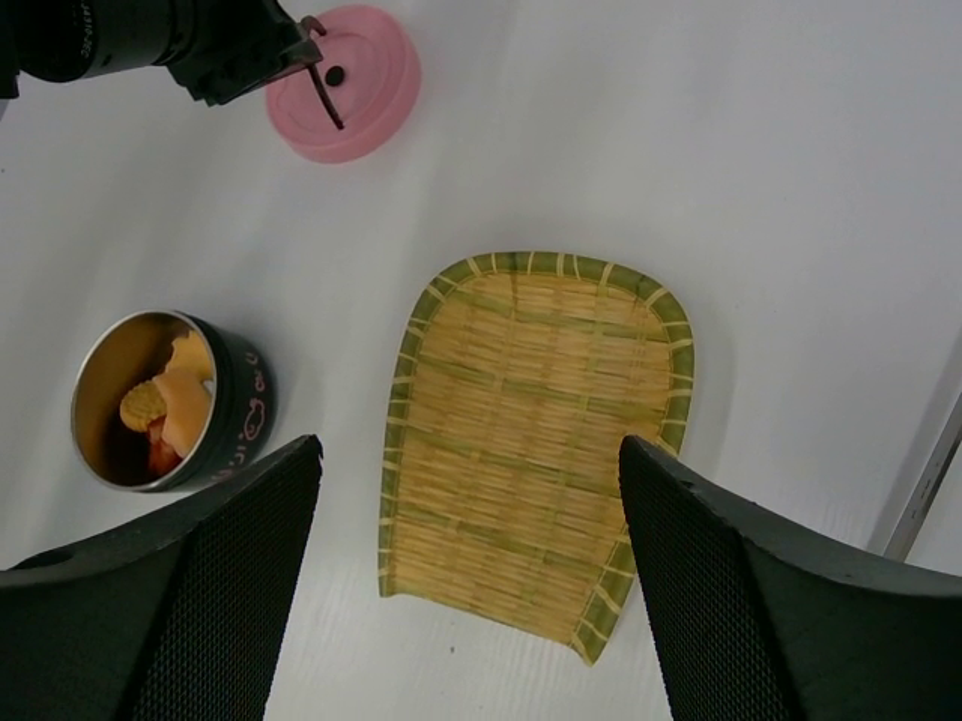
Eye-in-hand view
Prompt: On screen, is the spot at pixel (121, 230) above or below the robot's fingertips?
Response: Above.

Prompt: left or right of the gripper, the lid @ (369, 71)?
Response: Left.

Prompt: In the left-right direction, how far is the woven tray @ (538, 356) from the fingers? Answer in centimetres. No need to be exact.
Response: Right 4 cm.

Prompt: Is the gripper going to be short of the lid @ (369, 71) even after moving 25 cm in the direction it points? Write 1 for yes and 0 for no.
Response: 1

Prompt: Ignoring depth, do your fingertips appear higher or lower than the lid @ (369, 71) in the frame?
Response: Lower.

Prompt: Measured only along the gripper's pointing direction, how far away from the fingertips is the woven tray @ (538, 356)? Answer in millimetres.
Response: About 154 mm.

